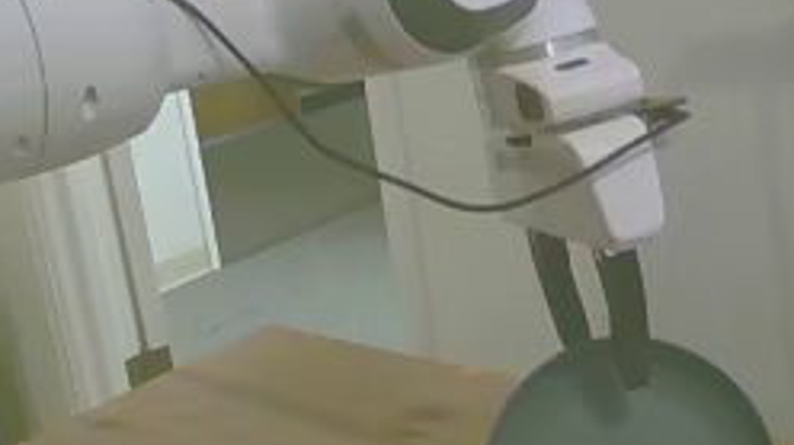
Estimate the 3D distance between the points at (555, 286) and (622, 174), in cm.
16.3
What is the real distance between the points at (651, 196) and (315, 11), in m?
0.222
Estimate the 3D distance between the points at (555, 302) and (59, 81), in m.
0.430
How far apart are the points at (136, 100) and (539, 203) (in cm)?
32.7
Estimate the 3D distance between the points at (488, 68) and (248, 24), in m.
0.147
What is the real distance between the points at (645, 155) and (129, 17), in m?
0.310
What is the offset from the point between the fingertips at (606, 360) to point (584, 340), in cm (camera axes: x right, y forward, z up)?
-1.1, 3.8, 0.8
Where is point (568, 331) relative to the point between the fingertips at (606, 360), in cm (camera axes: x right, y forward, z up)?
-2.2, 3.4, 1.5
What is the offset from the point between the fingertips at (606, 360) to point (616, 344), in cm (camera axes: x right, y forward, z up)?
0.0, -5.2, 1.7
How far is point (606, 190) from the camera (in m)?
0.716
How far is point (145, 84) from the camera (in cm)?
56.3
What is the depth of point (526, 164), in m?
0.827
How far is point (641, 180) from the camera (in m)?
0.722
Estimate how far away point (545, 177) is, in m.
0.794
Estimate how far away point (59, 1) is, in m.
0.529
